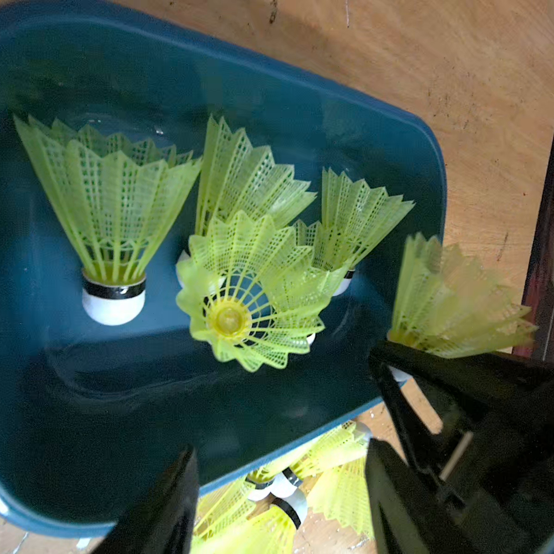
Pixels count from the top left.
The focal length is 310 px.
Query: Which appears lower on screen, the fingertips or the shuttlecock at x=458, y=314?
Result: The fingertips.
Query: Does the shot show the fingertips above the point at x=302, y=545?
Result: Yes.
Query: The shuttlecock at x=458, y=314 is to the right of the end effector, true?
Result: Yes.
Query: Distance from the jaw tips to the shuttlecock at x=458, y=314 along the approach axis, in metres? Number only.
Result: 0.075
